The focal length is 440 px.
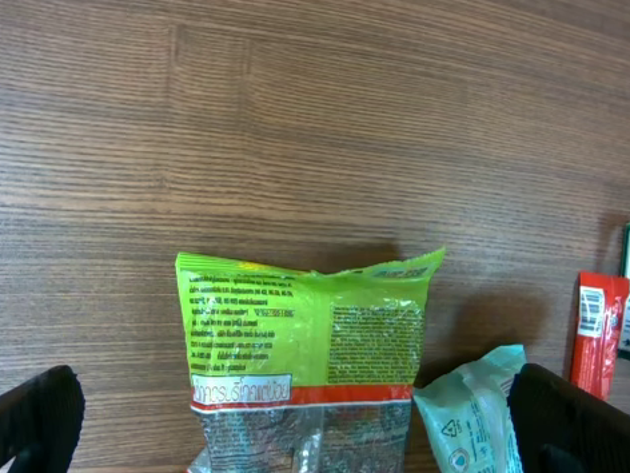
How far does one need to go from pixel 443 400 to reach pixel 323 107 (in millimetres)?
175

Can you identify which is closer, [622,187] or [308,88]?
[308,88]

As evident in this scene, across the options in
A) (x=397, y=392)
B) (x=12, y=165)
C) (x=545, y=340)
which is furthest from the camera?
(x=545, y=340)

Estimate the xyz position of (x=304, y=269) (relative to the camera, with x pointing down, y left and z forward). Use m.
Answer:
(0.018, 0.006, 0.237)

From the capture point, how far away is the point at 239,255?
22.5cm

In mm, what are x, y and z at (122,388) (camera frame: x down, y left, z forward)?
(75, 95, 209)

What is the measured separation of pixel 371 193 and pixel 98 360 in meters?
0.167

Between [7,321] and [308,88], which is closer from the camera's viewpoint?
[7,321]

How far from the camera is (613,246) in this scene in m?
0.310

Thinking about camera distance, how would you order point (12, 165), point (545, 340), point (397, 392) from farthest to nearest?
point (545, 340), point (397, 392), point (12, 165)

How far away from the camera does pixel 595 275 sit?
0.984ft

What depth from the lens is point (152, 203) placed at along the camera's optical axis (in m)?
0.210

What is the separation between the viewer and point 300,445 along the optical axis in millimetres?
205

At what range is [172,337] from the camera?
8.48 inches

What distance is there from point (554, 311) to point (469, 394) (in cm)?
9.7

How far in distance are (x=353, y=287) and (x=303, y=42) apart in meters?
0.133

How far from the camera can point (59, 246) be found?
0.646ft

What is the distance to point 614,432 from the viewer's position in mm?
68

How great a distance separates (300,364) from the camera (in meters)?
0.206

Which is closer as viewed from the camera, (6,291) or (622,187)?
(6,291)

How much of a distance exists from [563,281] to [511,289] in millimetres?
44

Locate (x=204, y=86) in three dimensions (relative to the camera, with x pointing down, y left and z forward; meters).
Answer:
(-0.076, 0.056, 0.215)

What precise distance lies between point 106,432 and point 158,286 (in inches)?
2.96
